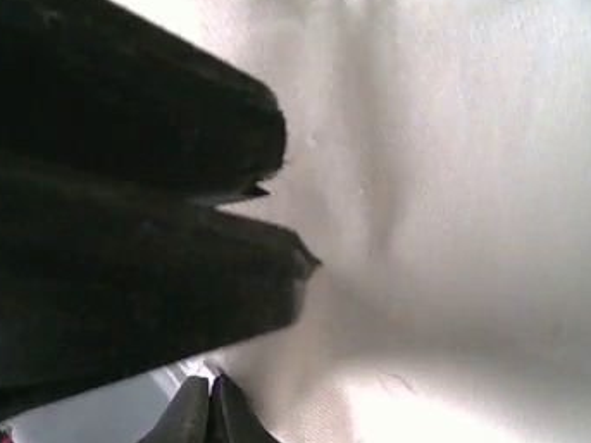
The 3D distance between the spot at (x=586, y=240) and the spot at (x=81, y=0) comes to 7.5 centimeters.
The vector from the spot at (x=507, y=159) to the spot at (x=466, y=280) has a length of 2.3 centimeters.
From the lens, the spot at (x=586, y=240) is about 9.7 centimeters away.
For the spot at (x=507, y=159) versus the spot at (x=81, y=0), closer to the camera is the spot at (x=81, y=0).
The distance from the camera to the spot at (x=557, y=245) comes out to 10.0 centimeters.
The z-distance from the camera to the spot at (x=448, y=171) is 10.4 centimeters.
